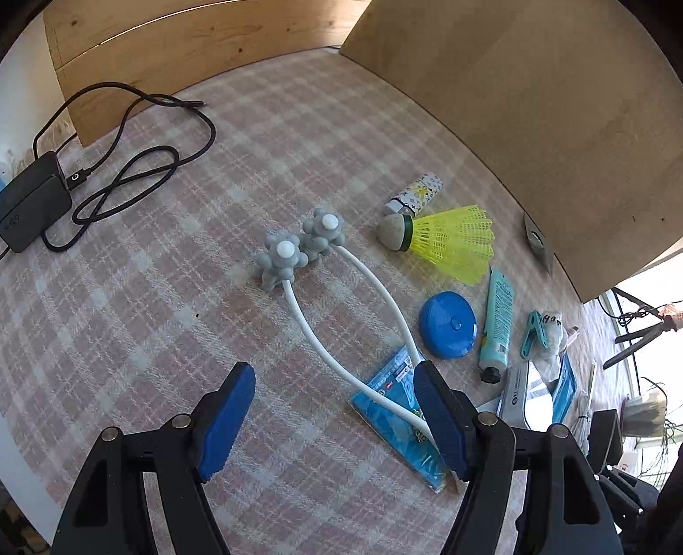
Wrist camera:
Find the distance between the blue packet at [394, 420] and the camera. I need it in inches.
Approximately 5.4 in.

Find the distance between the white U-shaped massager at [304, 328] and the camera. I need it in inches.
Approximately 5.3 in.

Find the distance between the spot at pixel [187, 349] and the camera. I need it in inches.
Approximately 4.5 in.

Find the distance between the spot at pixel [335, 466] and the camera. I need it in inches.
Approximately 4.7 in.

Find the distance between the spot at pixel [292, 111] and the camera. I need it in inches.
Approximately 7.9 in.

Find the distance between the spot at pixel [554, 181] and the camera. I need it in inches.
Approximately 10.0 in.

